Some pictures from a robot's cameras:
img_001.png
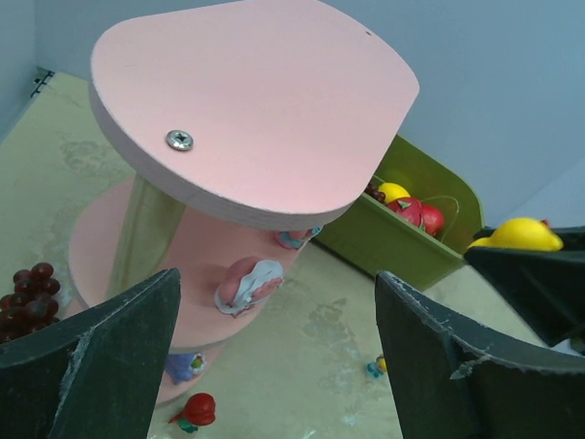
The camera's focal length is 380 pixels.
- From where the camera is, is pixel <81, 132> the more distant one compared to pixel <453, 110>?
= no
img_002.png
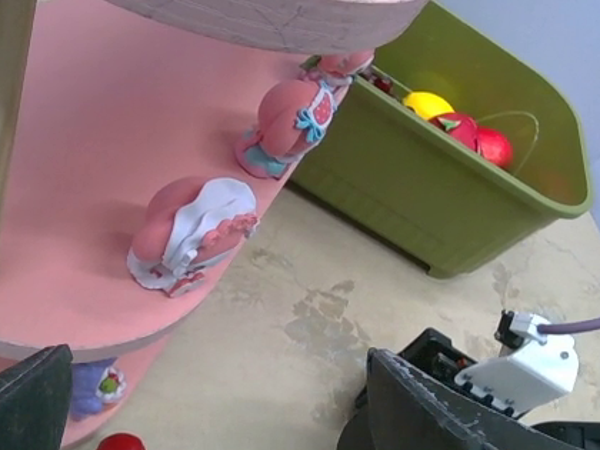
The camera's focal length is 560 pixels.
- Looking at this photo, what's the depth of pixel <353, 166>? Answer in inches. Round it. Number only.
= 23
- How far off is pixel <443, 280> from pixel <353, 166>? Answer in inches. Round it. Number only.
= 8
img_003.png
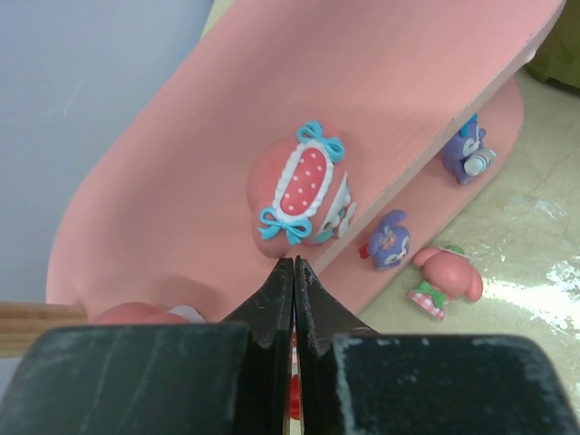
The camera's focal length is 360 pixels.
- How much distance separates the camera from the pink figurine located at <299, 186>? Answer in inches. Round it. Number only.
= 5
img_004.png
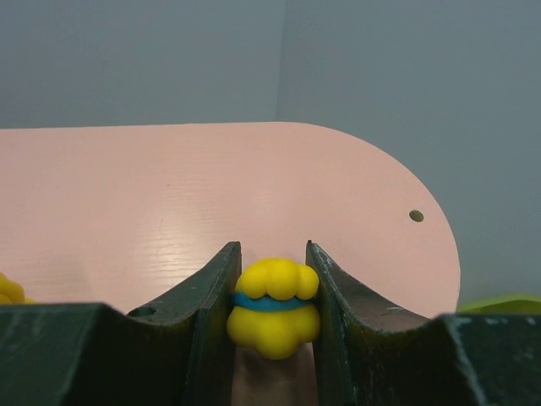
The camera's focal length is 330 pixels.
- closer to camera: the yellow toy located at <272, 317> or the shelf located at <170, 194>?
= yellow toy
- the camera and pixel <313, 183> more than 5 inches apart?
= yes
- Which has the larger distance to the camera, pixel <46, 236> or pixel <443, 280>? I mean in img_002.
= pixel <443, 280>
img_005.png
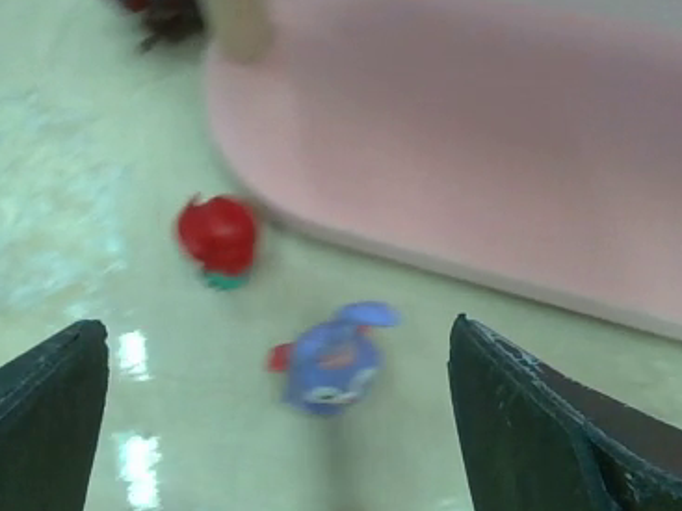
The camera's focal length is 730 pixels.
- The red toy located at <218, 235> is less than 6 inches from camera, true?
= no
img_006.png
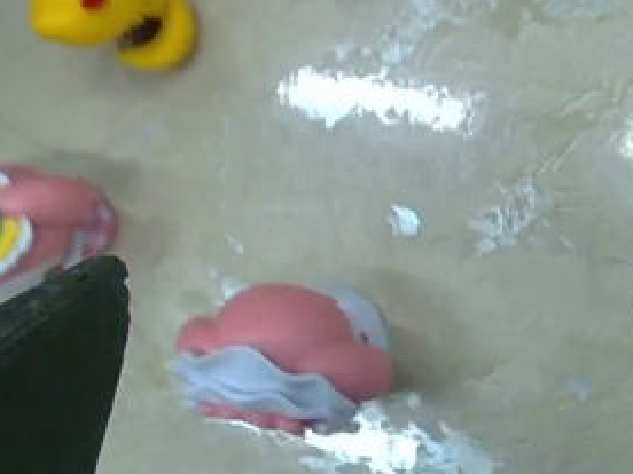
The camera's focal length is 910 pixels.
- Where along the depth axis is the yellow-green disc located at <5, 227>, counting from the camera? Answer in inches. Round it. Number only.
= 11
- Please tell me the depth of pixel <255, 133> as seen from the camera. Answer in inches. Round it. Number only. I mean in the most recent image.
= 12
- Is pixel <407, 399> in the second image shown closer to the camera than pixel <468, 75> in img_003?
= yes
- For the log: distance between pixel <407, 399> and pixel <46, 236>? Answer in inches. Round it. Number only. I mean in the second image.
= 7
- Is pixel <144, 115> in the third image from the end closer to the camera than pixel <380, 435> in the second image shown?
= no
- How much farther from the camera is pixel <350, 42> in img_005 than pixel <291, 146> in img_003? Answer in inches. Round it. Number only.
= 9
